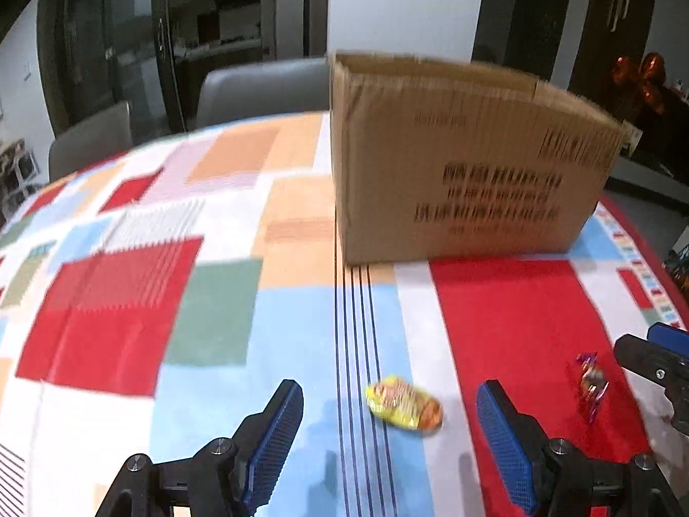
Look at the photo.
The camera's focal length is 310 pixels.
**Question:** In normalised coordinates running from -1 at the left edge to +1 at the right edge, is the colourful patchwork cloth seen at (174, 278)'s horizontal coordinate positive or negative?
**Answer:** Negative.

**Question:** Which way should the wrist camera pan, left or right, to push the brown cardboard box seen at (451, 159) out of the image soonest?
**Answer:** Left.

